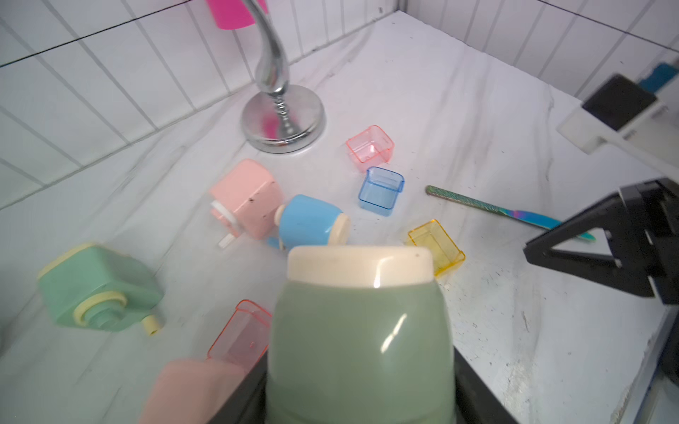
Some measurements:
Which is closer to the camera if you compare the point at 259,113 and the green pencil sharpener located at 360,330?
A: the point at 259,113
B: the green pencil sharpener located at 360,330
B: the green pencil sharpener located at 360,330
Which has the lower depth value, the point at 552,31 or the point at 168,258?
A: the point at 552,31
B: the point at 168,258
B: the point at 168,258
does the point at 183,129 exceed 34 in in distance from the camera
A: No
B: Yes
A: No
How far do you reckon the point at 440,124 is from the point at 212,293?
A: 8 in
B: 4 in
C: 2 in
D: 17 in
D: 17 in
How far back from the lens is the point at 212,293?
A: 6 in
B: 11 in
B: 11 in
